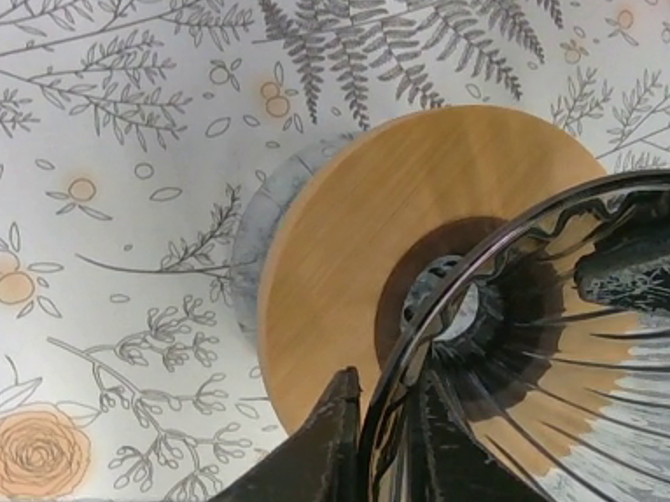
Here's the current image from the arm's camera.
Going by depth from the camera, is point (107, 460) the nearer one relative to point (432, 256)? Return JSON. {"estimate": false}
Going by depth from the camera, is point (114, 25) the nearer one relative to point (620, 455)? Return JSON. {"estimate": false}
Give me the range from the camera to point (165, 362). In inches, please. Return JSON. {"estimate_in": 10.8}
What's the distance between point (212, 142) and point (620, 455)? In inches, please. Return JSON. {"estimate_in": 7.1}
